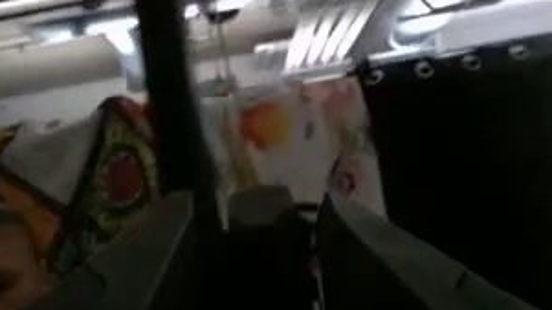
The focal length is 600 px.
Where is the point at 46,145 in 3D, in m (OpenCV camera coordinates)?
(-0.719, -0.028, 1.791)

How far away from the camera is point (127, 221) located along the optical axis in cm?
177.7

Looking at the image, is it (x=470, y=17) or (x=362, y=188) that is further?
(x=470, y=17)

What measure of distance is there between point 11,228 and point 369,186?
1113 millimetres

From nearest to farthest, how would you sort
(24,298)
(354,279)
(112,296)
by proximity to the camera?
(112,296), (354,279), (24,298)

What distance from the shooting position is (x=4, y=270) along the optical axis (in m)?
1.67

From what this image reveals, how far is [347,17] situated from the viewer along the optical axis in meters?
4.64

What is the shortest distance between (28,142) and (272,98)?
2.569 feet

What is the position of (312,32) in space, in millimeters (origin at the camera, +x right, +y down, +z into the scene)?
(282, -995, 4802)

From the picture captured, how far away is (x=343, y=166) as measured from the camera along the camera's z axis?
6.391 feet

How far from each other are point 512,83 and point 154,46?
1.99 m

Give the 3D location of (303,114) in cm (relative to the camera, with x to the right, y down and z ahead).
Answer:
(8.2, -13.3, 194.3)

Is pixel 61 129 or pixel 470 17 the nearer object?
pixel 61 129

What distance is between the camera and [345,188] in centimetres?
193.7

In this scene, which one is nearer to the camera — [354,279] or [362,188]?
[354,279]

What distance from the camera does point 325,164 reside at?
1.93m

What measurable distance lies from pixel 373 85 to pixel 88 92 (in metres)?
3.83

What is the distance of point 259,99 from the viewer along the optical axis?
75.69 inches

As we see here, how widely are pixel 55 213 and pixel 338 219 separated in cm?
181.3

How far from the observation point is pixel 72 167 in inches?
70.51

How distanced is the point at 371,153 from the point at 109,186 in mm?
845

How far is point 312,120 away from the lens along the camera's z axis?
1.95 metres

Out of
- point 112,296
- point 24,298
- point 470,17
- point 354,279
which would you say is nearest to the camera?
point 112,296
